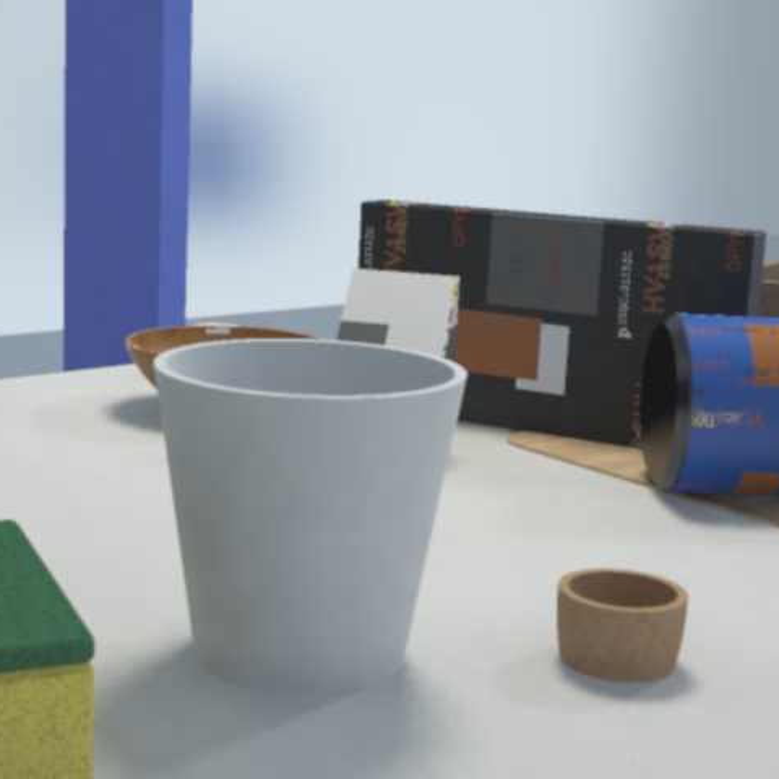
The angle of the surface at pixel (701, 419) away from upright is 2°.
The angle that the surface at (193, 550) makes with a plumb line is 9°.
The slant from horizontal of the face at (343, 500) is 81°.
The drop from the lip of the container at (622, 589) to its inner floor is 0.6 inches.
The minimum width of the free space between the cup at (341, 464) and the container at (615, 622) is 1.6 inches.
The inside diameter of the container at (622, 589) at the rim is 1.2 inches.
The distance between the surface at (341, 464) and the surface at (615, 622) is 3.8 inches.
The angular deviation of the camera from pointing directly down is 79°.
